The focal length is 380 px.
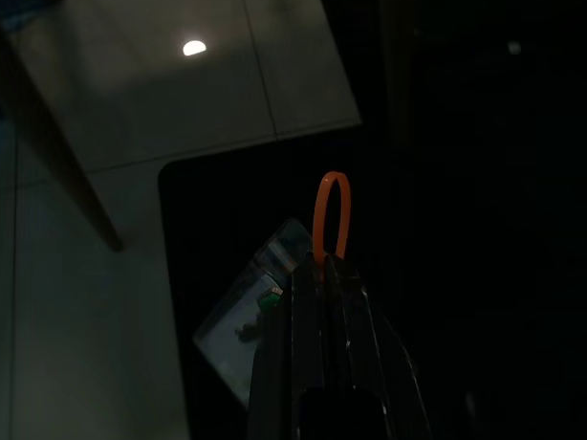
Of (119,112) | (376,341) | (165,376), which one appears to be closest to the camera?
(376,341)

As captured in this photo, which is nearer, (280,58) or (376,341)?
(376,341)

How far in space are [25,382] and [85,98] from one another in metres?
0.606

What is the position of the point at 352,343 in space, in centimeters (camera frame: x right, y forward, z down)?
(1.1, 7.2, 2.3)

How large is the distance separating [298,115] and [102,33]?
53.8 centimetres

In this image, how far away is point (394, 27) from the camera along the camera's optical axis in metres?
0.546

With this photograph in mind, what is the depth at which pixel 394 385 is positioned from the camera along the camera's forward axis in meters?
0.067

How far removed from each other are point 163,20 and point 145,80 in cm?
18.6

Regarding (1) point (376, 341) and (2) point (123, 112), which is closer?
(1) point (376, 341)

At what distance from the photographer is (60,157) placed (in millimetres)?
528

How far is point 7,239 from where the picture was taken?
772 millimetres

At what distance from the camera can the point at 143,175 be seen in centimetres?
81.5

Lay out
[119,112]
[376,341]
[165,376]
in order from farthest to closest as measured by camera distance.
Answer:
[119,112]
[165,376]
[376,341]

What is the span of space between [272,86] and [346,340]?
0.876 meters

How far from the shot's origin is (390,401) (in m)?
0.065

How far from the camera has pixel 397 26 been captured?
545mm

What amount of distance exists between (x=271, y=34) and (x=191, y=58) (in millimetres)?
201

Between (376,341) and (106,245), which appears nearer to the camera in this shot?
(376,341)

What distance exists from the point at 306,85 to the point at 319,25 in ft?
0.603

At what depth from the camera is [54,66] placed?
905 millimetres

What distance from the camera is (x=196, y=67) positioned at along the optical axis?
90.4cm

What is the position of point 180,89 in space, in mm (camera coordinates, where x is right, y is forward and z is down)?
(-262, 883, -301)

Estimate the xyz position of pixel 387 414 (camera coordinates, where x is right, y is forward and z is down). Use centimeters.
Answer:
(1.6, 6.3, 3.2)
